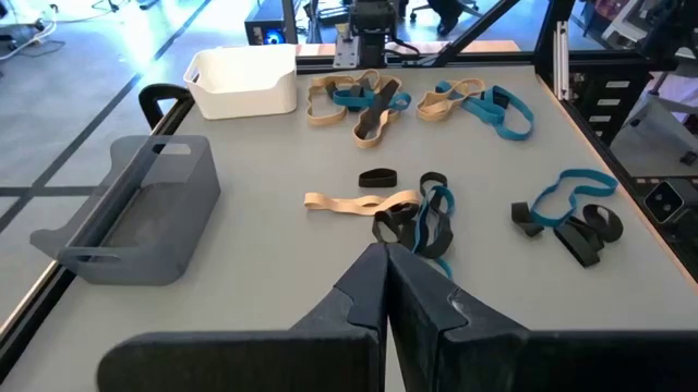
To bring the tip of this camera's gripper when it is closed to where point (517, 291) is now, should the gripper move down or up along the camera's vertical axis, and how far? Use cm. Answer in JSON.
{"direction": "down", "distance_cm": 8.1}

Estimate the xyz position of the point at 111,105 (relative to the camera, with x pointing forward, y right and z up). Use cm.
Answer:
(242.7, -166.8, 65.7)

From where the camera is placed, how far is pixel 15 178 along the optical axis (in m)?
1.901

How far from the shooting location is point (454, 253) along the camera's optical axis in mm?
420

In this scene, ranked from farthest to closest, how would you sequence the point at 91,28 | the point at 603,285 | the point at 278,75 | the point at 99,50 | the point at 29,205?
1. the point at 91,28
2. the point at 99,50
3. the point at 29,205
4. the point at 278,75
5. the point at 603,285

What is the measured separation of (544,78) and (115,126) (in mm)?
2449

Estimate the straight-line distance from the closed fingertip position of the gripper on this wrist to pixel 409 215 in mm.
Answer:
342

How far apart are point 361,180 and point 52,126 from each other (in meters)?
2.665

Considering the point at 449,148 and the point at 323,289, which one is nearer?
the point at 323,289

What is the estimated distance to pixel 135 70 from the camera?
2.805 meters

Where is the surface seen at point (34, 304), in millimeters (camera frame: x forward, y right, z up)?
(380, -345, -114)

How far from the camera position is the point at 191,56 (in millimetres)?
2956

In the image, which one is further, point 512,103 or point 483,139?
point 512,103

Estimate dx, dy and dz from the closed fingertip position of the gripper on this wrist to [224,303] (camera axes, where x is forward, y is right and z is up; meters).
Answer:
(0.276, -0.150, -0.095)

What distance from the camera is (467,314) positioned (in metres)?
0.064

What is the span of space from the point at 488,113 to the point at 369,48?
29.1 cm

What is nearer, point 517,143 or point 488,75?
point 517,143

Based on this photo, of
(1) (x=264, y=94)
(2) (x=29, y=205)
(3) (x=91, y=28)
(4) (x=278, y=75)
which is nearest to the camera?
(1) (x=264, y=94)

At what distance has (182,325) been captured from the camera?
1.212 feet

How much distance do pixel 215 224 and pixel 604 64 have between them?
762 millimetres

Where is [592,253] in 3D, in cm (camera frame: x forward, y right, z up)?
(39.8, 27.3, -6.1)

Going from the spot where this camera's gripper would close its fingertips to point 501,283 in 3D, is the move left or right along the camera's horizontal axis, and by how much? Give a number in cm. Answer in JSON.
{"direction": "right", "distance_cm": 15.5}

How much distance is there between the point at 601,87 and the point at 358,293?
852mm

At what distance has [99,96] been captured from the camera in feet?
8.291

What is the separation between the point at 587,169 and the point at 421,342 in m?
0.562

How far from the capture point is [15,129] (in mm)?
2256

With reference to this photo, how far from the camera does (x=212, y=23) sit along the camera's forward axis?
3.493 m
